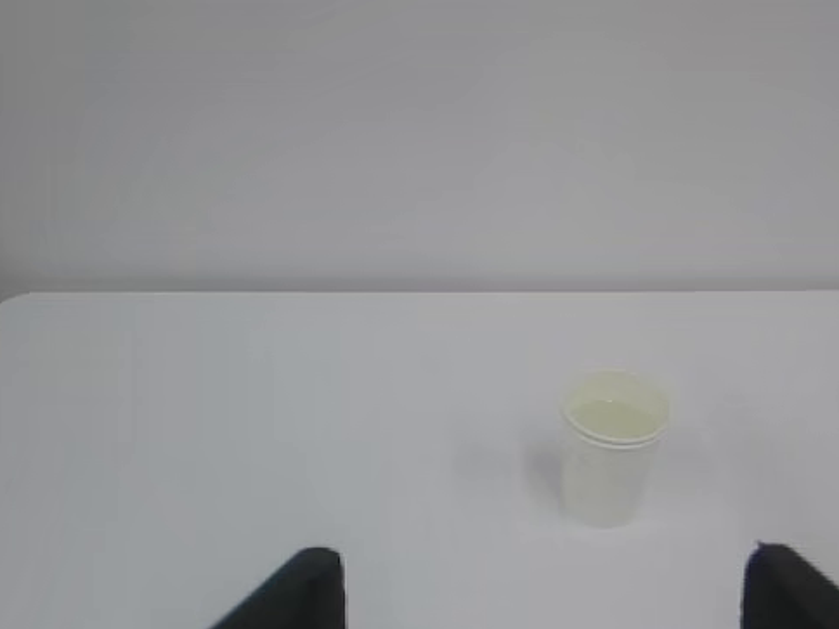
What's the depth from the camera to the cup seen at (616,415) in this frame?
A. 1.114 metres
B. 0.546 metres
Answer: B
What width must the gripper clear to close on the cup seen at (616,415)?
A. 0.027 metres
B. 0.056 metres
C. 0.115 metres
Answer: B
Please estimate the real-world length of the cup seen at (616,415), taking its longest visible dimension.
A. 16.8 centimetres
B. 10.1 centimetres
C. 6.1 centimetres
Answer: B
